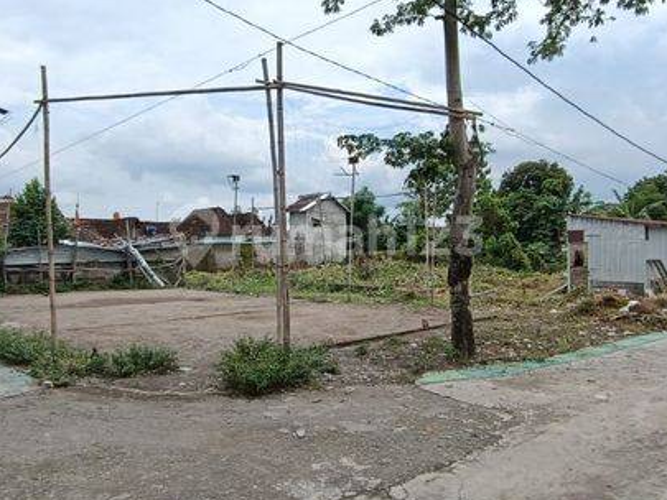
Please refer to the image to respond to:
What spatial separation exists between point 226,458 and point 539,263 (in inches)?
889

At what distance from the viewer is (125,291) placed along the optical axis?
23.5 metres

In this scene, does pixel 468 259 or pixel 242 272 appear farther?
pixel 242 272

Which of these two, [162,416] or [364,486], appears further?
[162,416]

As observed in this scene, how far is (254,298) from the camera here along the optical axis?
18.7 metres

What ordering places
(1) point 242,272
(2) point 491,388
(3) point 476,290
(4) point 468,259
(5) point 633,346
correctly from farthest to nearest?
(1) point 242,272
(3) point 476,290
(5) point 633,346
(4) point 468,259
(2) point 491,388

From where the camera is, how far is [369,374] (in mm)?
7347

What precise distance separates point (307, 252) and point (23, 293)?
53.7 feet

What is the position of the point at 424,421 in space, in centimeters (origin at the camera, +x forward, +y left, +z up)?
(543, -81, -153)

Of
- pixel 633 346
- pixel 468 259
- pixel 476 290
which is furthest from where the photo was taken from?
pixel 476 290

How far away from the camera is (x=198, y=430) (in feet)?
16.8

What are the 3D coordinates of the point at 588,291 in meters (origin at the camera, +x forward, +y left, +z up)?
(16.37, -6.87, -1.12)

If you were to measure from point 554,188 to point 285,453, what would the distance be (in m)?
26.6

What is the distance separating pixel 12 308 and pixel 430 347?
42.2ft

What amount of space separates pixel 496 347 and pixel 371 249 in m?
24.0

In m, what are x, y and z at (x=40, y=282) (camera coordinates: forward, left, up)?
(23.26, 11.36, -1.23)

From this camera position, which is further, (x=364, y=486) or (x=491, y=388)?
(x=491, y=388)

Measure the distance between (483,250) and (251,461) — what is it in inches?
919

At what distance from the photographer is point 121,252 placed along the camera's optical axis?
2576cm

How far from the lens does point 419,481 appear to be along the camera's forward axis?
4090mm

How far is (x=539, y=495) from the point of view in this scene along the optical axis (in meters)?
3.88

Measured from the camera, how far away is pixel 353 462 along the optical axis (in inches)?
174

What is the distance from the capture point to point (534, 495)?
153 inches
